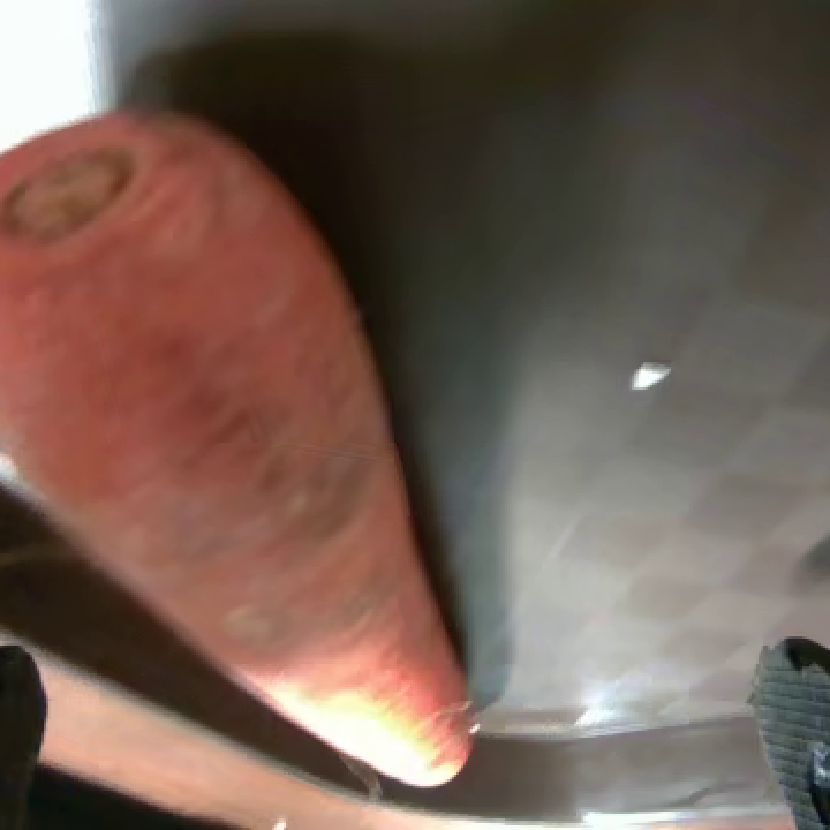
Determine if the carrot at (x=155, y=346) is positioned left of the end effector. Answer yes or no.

yes

